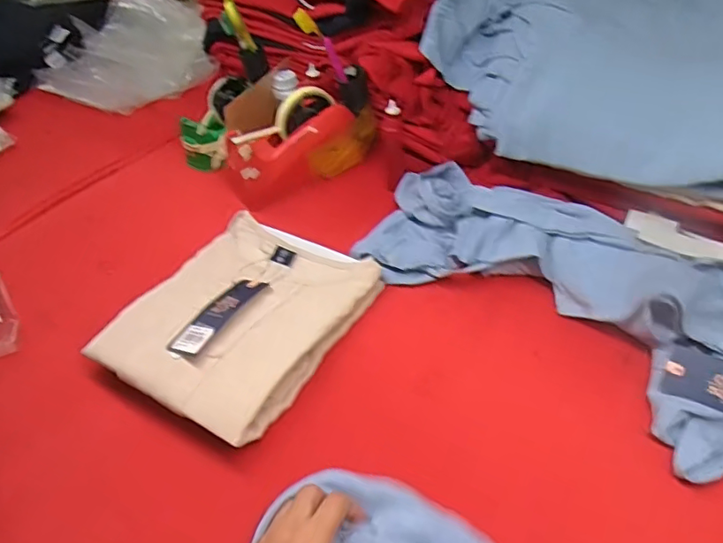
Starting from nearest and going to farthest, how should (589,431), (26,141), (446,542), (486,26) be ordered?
(446,542) → (589,431) → (486,26) → (26,141)

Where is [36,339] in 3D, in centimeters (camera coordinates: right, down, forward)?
(-34.6, 7.2, 59.3)

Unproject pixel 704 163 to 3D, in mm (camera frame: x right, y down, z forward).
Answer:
(341, -108, 553)

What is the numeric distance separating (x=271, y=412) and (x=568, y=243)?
36.1 cm

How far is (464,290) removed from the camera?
0.63 m

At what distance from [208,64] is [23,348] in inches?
26.74

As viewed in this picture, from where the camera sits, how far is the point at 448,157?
77.3 centimetres

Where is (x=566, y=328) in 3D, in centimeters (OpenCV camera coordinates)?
(21.4, 6.0, 58.3)

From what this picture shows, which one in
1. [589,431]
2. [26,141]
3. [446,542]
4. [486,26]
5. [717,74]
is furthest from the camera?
[26,141]

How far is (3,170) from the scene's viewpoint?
2.811 ft

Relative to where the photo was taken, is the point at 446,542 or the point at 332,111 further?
the point at 332,111

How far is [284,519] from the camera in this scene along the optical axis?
416mm

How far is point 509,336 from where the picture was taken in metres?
0.59

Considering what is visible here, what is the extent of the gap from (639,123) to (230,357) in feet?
1.59

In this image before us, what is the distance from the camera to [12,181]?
82.8 cm

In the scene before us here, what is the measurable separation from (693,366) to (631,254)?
12.8 cm

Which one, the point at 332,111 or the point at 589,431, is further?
the point at 332,111

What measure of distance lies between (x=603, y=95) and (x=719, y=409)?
33.0 centimetres

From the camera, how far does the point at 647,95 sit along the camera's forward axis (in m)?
0.58

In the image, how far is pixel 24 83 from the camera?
1056 millimetres

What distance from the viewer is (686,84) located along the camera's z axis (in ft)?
1.88

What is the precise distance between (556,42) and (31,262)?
693mm
